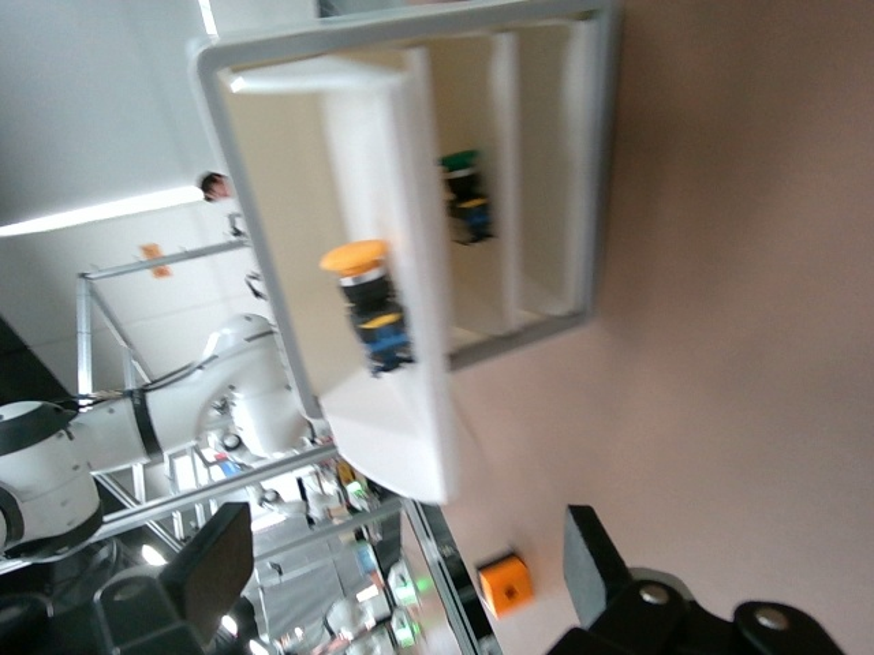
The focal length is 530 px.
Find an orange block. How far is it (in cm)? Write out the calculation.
Position in the image: (505, 580)
Edge pixels: (482, 595), (529, 574)
Span in the image = √((529 - 482)² + (595 - 574)²) = 51 px
Actual span ≈ 9.1 cm
Distance = focal length · actual span / span in the image = 530 · 9.1 / 51 = 94.6 cm
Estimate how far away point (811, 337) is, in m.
0.310
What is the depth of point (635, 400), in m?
0.491
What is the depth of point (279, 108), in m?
0.334
